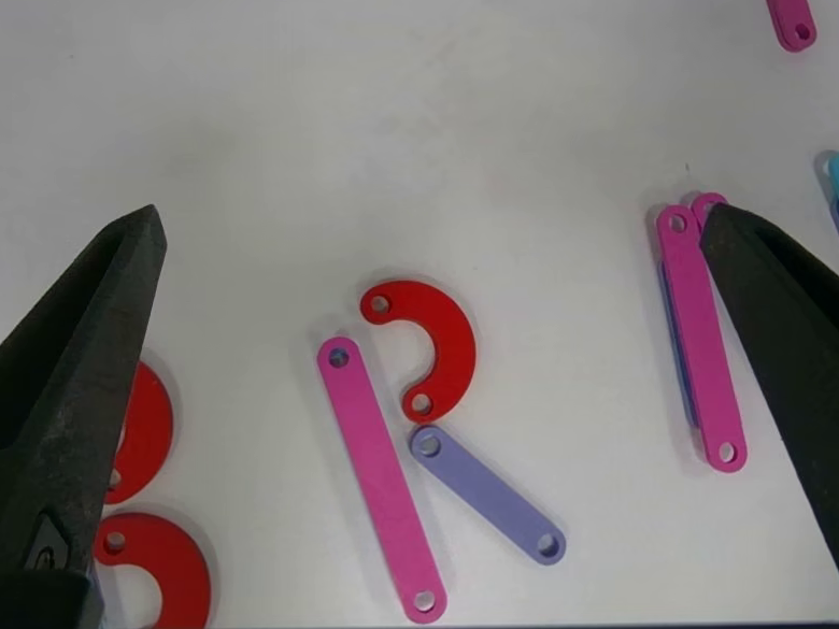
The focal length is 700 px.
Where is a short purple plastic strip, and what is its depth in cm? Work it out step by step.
Pixel: (437, 451)
Opposite edges: (415, 432), (562, 557)
Apparent size = sqrt((562 - 415)^2 + (557 - 432)^2) = 193 px
True size ≈ 9.0 cm
Depth = focal length * true size / apparent size = 700 * 9.0 / 193 = 32.6 cm
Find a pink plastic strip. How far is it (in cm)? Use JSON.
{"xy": [379, 474], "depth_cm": 31.1}
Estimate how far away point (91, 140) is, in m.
0.334
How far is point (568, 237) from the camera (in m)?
0.348
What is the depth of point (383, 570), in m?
0.314
